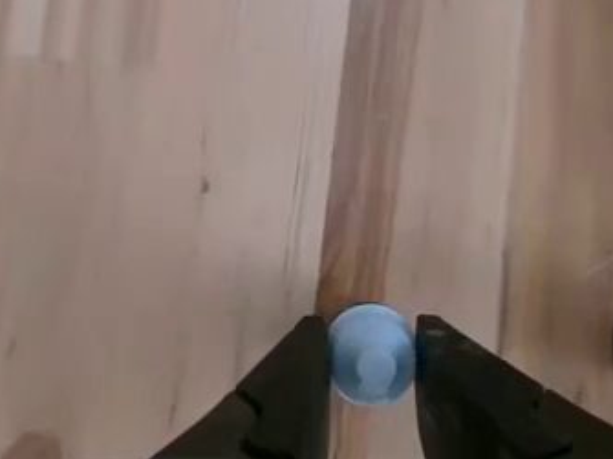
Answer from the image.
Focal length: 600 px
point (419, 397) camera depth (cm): 9.4
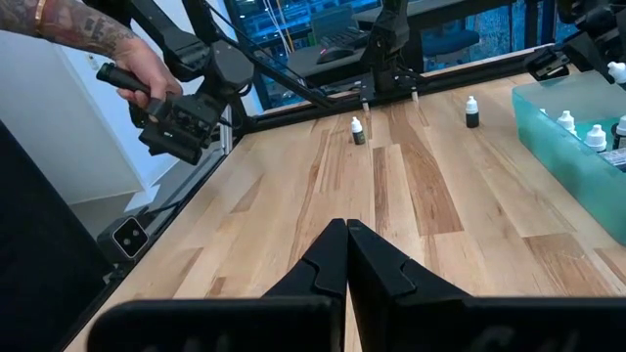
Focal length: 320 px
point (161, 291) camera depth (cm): 33.9
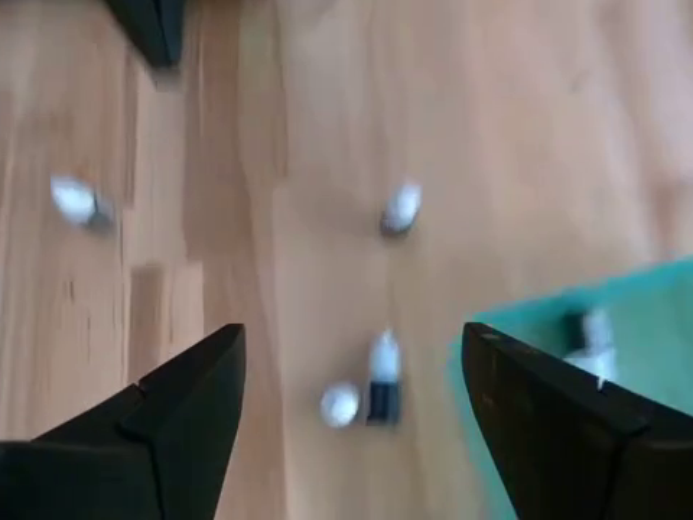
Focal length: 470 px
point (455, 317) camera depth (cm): 27.1
